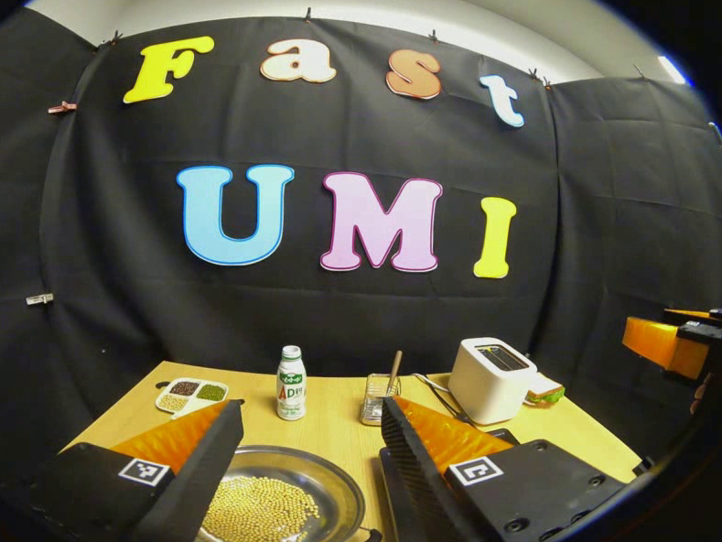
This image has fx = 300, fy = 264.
Depth of pixel x=526, y=123 from the viewer?
34.3 in from the camera.
what is distance between pixel x=279, y=92 and pixel x=526, y=123
Estimated: 36.0 in.
i need the depth for pixel x=452, y=112
Around 32.3 in.
I want to know how far pixel x=311, y=131 is from pixel x=498, y=147.
That's roughly 25.2 in.
What's the camera's distance to pixel x=238, y=303?
31.0 in or so.
How far is pixel x=311, y=131 from me, looking through this camera?
29.6 in or so.
Check which of pixel x=466, y=458 and pixel x=498, y=147 is farther from the camera.
Pixel x=498, y=147 is the farther one.
